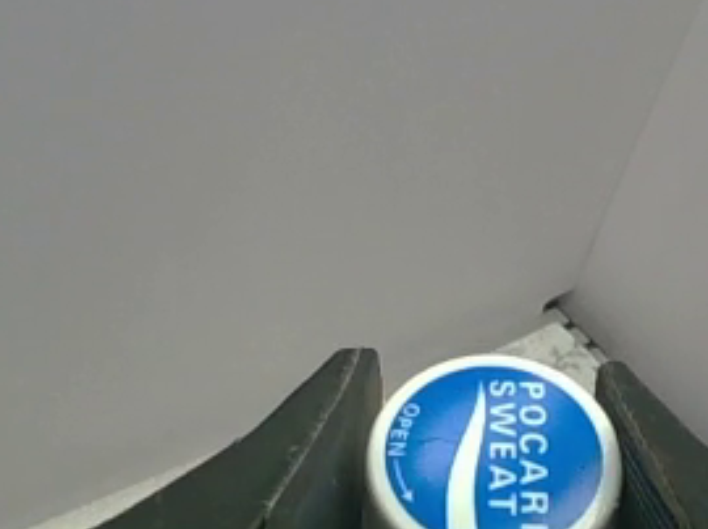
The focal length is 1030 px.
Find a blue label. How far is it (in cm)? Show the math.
Position in the image: (491, 454)
Edge pixels: (386, 459), (601, 459)
Size in the image = 601 - 386 = 215 px
Actual size ~ 2.5 cm
Depth = focal length * actual size / size in the image = 1030 * 2.5 / 215 = 12.0 cm
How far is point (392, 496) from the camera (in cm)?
11.3
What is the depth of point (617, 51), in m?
0.803
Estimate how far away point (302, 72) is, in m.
0.601
